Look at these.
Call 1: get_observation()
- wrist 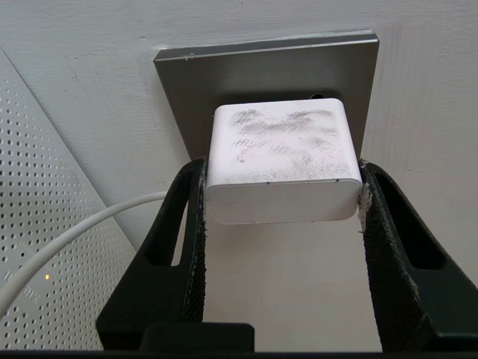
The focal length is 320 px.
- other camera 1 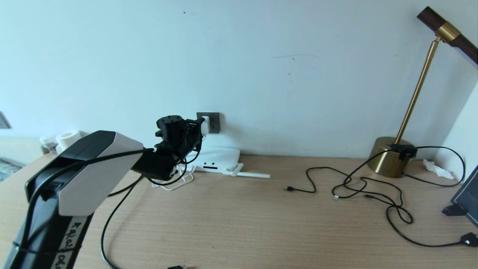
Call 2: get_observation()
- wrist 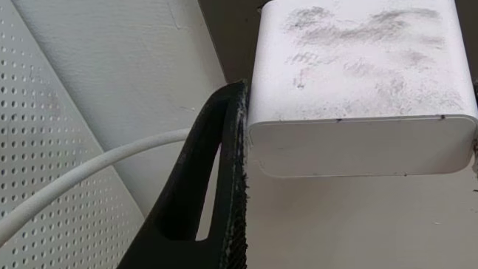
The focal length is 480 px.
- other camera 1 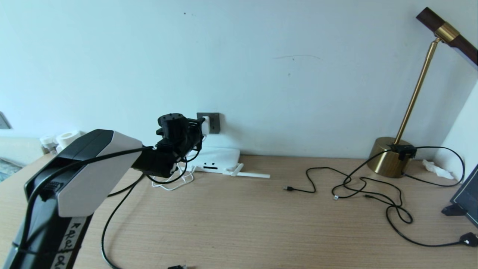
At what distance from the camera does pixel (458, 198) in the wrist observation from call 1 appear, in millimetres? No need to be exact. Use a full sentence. The range from the camera to pixel (458, 198) in the wrist observation from call 1 is 189 mm.
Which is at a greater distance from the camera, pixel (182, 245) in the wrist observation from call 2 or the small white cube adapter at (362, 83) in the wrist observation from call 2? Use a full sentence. Comparing pixel (182, 245) in the wrist observation from call 2 with the small white cube adapter at (362, 83) in the wrist observation from call 2, the object at greater depth is the small white cube adapter at (362, 83) in the wrist observation from call 2.
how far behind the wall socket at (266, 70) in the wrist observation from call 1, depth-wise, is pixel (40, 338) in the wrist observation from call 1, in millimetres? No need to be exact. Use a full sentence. Compared with the wall socket at (266, 70) in the wrist observation from call 1, pixel (40, 338) in the wrist observation from call 1 is farther from the lens by 32 mm.
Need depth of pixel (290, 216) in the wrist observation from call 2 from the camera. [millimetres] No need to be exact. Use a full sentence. Pixel (290, 216) in the wrist observation from call 2 sits 256 mm from the camera.
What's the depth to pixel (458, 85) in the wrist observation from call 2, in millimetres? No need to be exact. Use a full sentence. From the look of it, pixel (458, 85) in the wrist observation from call 2 is 110 mm from the camera.
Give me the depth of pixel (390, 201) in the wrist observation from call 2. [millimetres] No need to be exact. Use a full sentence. The distance between the lens and pixel (390, 201) in the wrist observation from call 2 is 228 mm.
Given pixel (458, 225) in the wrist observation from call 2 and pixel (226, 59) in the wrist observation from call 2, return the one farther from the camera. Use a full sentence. Comparing pixel (458, 225) in the wrist observation from call 2 with pixel (226, 59) in the wrist observation from call 2, the object at greater depth is pixel (458, 225) in the wrist observation from call 2.
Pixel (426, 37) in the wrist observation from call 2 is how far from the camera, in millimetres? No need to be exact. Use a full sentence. The camera depth at pixel (426, 37) in the wrist observation from call 2 is 119 mm.
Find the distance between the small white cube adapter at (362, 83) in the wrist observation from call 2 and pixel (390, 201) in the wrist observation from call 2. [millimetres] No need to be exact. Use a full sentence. The real-world distance between the small white cube adapter at (362, 83) in the wrist observation from call 2 and pixel (390, 201) in the wrist observation from call 2 is approximately 129 mm.
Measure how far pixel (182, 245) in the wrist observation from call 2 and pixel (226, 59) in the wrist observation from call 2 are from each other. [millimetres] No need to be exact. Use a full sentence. The distance of pixel (182, 245) in the wrist observation from call 2 from pixel (226, 59) in the wrist observation from call 2 is about 87 mm.
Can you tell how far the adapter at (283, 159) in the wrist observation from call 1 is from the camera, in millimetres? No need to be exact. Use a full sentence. The distance between the lens and the adapter at (283, 159) in the wrist observation from call 1 is 120 mm.
